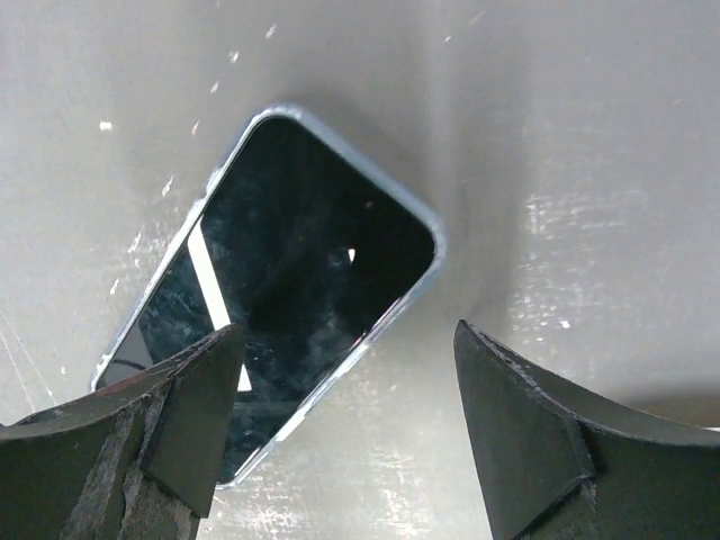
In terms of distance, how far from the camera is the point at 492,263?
0.480 ft

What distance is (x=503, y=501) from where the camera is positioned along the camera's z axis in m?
0.100

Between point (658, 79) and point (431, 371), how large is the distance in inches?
4.52

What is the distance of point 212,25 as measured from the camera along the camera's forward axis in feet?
0.442

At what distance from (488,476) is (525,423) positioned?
0.032 m

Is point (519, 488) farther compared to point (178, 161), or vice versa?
point (178, 161)

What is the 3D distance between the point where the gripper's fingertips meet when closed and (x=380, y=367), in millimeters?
25

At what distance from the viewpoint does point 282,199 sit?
5.67 inches

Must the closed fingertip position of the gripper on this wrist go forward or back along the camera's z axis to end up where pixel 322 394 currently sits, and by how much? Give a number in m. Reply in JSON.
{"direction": "forward", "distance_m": 0.023}

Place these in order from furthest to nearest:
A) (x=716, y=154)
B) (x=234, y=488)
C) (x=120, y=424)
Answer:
(x=234, y=488), (x=716, y=154), (x=120, y=424)

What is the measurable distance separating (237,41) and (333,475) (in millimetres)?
168

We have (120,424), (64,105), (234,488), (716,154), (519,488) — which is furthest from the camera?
(234,488)

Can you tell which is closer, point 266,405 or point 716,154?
point 716,154

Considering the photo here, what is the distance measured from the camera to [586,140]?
130mm

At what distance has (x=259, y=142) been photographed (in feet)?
0.460

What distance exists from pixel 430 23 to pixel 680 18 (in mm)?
66

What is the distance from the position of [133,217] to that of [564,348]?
0.161m

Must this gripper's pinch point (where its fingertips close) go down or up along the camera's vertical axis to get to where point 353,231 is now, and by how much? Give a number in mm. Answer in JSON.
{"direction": "up", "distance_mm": 34}

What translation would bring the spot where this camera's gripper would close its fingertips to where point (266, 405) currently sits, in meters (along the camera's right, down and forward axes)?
(-0.033, 0.031, 0.023)

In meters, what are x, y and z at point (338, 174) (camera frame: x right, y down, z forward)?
(-0.007, -0.031, 0.138)

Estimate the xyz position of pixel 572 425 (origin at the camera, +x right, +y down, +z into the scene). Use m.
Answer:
(0.034, 0.024, 0.070)

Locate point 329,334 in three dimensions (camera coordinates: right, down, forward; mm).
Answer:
(-11, 22, 157)

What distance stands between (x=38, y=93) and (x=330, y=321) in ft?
0.417

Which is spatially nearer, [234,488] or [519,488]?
[519,488]

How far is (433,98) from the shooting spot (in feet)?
0.434

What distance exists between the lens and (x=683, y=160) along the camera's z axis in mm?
128

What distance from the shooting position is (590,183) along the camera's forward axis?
134mm
